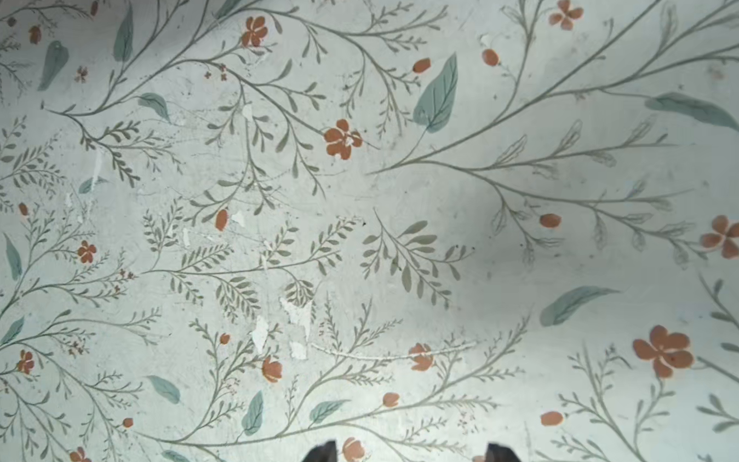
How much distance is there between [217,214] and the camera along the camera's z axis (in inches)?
8.57

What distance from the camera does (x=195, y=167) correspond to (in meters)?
0.23

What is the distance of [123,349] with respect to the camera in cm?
23.9

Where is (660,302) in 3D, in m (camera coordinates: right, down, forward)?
(0.117, 0.027, 0.132)

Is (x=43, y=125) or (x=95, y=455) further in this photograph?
(x=43, y=125)

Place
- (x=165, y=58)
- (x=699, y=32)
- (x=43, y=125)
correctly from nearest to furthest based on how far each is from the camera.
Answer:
(x=699, y=32), (x=165, y=58), (x=43, y=125)

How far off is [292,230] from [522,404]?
0.14 meters

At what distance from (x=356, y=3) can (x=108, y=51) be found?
166 mm

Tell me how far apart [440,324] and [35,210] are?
0.28 meters

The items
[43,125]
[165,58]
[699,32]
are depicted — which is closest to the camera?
[699,32]

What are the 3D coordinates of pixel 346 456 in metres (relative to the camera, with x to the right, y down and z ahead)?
(-0.011, 0.105, 0.181)

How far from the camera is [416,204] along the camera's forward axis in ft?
0.58

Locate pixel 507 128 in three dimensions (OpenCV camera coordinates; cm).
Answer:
(6.2, -4.3, 16.2)

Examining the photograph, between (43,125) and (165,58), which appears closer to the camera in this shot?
(165,58)

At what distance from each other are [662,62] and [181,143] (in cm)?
24.3

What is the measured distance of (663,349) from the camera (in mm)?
131

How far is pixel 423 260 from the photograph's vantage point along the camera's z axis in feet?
0.56

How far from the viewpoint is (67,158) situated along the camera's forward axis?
267mm

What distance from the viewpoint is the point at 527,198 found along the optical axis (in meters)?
0.16

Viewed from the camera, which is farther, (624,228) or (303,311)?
(303,311)

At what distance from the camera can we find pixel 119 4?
0.26 meters

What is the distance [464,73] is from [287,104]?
0.306 ft

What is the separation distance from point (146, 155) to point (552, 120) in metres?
0.23
